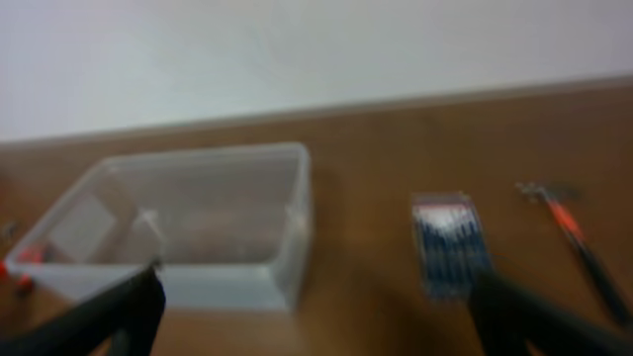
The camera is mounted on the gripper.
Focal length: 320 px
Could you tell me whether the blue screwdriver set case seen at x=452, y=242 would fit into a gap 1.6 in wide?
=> No.
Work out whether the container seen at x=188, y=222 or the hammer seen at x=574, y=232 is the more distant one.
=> container
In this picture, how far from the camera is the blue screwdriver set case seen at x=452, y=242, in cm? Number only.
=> 36.4
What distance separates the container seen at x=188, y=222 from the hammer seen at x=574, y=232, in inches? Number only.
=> 19.2
